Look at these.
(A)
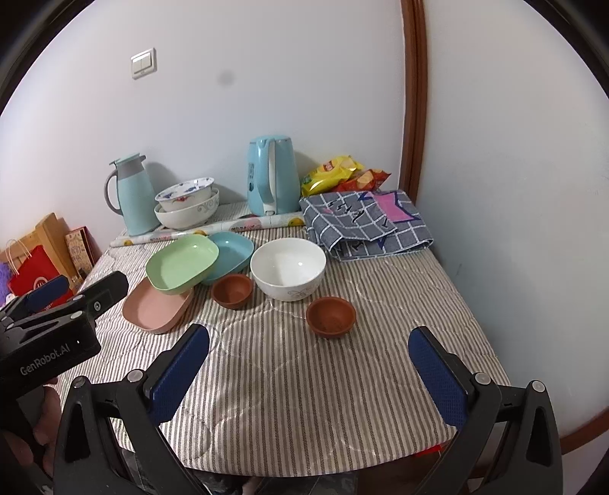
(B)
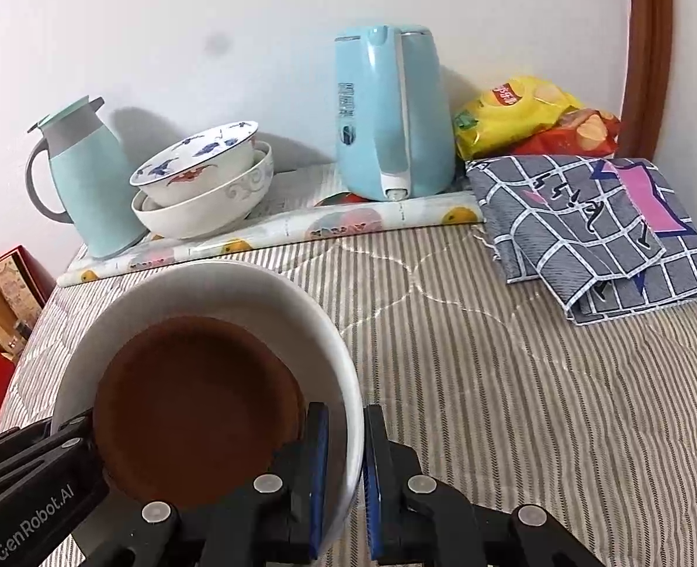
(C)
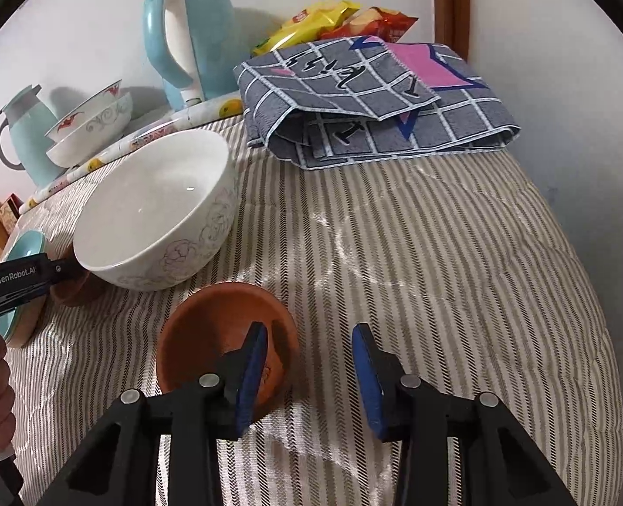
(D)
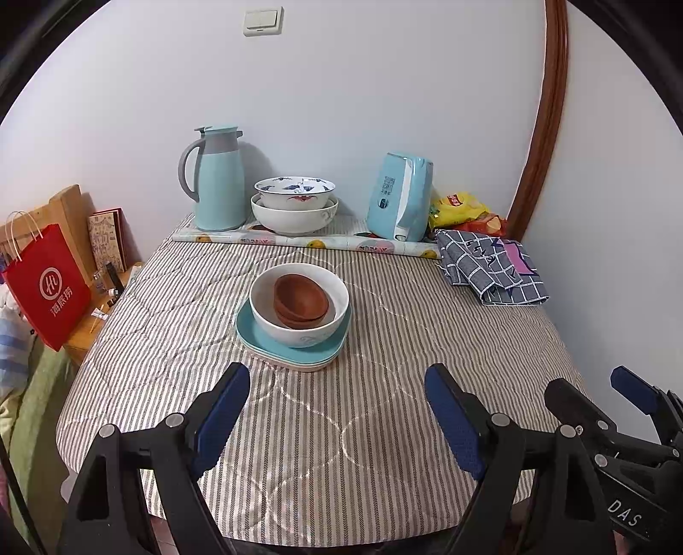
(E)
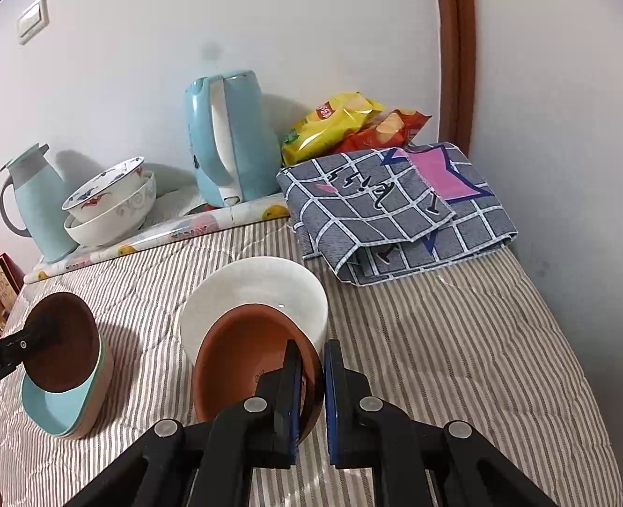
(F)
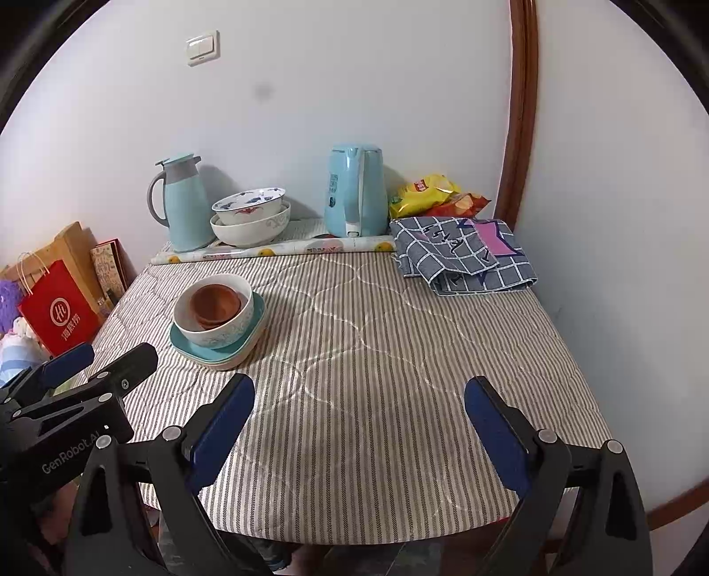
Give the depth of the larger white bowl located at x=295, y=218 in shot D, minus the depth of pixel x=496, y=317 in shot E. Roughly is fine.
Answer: 24 cm
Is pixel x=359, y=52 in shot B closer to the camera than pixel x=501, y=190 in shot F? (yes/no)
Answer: yes
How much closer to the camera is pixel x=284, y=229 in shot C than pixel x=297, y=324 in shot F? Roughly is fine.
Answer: 23 cm
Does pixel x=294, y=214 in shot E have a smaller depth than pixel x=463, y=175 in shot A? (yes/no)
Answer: yes
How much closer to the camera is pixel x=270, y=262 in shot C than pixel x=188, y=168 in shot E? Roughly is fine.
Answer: 36 cm
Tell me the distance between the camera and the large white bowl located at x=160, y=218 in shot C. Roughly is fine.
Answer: 18 cm
